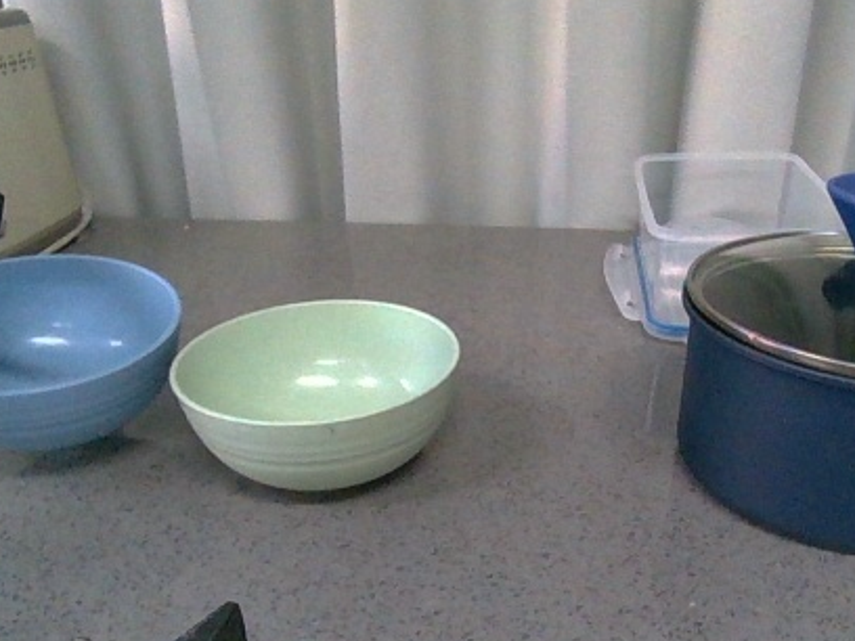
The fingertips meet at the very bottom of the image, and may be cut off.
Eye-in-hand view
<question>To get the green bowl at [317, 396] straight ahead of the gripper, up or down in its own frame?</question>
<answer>Down</answer>
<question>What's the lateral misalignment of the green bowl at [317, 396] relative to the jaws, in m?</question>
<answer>Left 0.110 metres</answer>
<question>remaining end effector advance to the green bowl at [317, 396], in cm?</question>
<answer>Roughly 32.5 centimetres</answer>
